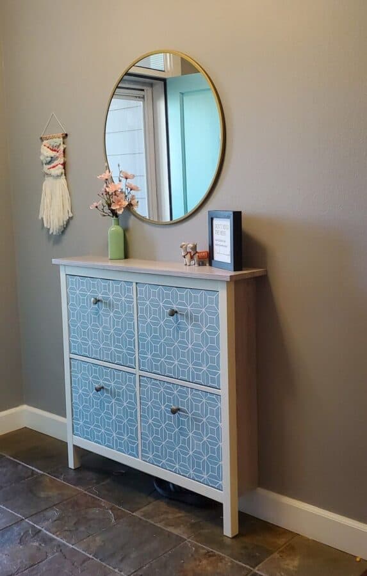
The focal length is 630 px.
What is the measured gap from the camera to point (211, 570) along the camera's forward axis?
2.08m

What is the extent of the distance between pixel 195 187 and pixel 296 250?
1.68ft

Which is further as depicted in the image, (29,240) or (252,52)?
(29,240)

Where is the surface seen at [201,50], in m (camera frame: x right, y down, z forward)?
(0.07, -0.90, 2.36)

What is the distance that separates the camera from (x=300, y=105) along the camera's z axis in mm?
2096

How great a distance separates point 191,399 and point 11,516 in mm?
878

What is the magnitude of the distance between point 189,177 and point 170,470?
115 cm

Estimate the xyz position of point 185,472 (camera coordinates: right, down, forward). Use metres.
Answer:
(0.01, 0.70, 2.38)

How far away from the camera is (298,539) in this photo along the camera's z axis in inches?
88.6

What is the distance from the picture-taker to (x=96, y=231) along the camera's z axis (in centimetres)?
293

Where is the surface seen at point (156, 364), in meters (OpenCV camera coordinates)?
(-0.10, 0.30, 2.43)

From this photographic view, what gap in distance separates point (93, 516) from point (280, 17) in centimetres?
196

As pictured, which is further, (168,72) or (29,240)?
(29,240)

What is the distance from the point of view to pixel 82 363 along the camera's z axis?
2762mm

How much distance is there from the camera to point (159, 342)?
2400 mm

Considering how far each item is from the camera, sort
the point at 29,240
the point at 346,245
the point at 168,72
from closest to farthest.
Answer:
the point at 346,245, the point at 168,72, the point at 29,240

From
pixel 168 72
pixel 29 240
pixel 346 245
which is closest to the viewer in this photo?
pixel 346 245

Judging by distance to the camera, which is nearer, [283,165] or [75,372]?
[283,165]

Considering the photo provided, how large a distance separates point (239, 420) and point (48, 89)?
1822mm

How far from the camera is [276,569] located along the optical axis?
6.82 feet

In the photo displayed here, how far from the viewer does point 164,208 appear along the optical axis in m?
2.59

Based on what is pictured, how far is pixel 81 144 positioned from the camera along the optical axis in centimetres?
291

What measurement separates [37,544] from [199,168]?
1521 millimetres
